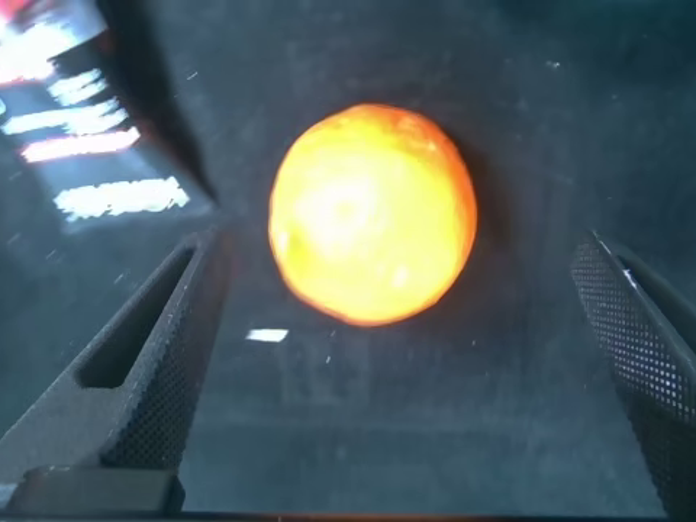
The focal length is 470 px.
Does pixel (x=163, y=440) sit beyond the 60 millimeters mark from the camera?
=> Yes.
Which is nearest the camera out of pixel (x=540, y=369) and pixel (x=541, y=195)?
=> pixel (x=541, y=195)
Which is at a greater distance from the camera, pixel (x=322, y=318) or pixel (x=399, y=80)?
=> pixel (x=322, y=318)
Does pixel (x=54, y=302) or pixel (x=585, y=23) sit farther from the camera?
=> pixel (x=54, y=302)
